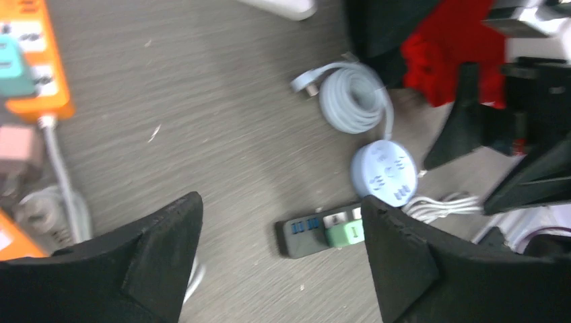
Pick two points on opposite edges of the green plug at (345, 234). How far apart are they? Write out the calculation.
Real size ~ 2.6 cm
Edge pixels: (343, 223), (348, 245)
Apparent size = sqrt((348 - 343)**2 + (245 - 223)**2) = 23 px
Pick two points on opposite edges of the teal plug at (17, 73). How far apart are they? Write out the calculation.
Real size ~ 4.8 cm
Edge pixels: (17, 43), (17, 97)
Apparent size = 97 - 43 = 54 px
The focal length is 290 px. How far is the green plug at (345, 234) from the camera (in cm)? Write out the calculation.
Distance from the camera = focal length * real size / apparent size = 290 * 2.6 / 23 = 32.8 cm
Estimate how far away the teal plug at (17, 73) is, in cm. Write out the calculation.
Distance from the camera = focal length * real size / apparent size = 290 * 4.8 / 54 = 25.8 cm
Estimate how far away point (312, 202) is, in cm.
41.9
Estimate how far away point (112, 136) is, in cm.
33.2
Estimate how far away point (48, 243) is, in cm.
26.9
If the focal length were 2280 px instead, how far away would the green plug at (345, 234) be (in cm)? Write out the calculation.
Distance from the camera = focal length * real size / apparent size = 2280 * 2.6 / 23 = 257.7 cm
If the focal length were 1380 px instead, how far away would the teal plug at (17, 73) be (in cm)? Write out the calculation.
Distance from the camera = focal length * real size / apparent size = 1380 * 4.8 / 54 = 122.7 cm
